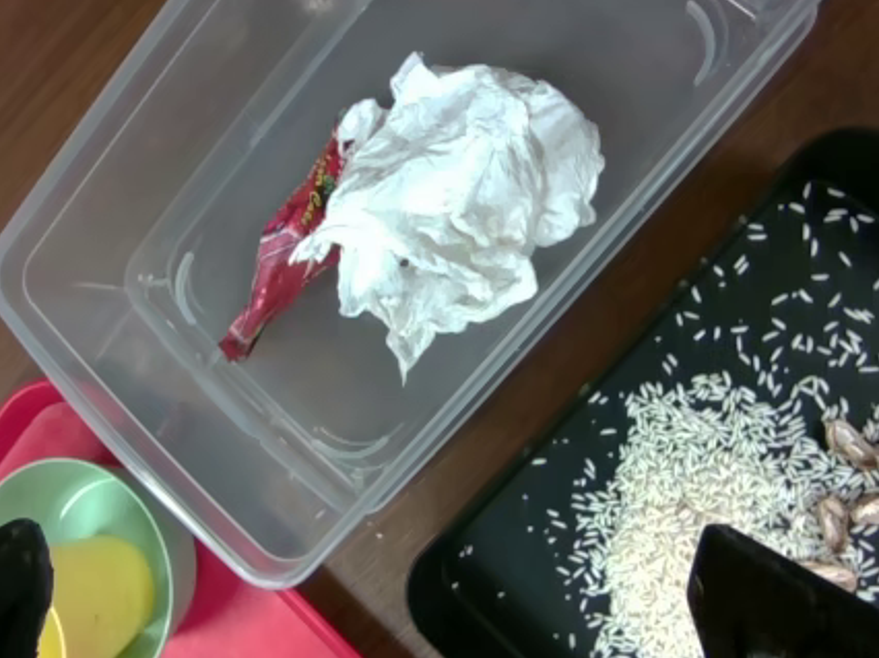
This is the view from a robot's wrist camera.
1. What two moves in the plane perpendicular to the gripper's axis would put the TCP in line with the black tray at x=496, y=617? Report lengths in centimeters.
Aligning the claw with the black tray at x=496, y=617 in the end effector's frame takes 5.9 cm to the right and 19.0 cm down.
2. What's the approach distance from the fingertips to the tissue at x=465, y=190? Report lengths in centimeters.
Close to 21.6 cm.
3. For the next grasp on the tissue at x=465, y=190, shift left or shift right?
Right, as far as I can tell.
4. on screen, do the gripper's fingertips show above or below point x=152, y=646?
In the photo, the gripper's fingertips are above point x=152, y=646.
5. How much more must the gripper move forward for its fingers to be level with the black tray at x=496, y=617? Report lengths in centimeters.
Roughly 15.3 cm ahead of the tips.
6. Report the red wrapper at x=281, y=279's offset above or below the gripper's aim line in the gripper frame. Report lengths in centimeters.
The gripper's vertical error to the red wrapper at x=281, y=279, expressed in its own frame, is 5.2 cm down.
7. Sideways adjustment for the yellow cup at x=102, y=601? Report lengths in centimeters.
Roughly 12.1 cm to the left for the yellow cup at x=102, y=601.
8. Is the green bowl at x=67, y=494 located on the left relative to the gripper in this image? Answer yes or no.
Yes
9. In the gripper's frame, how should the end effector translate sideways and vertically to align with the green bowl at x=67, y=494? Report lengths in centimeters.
The alignment correction needed for the green bowl at x=67, y=494 in the gripper frame is 15.6 cm to the left and 15.7 cm down.
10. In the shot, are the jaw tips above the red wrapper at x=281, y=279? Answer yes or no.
No.
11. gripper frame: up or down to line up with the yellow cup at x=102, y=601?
To aim directly at the yellow cup at x=102, y=601, the end effector must shift, in its own frame, down.
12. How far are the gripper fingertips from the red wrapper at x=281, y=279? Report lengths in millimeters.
Approximately 242 mm.
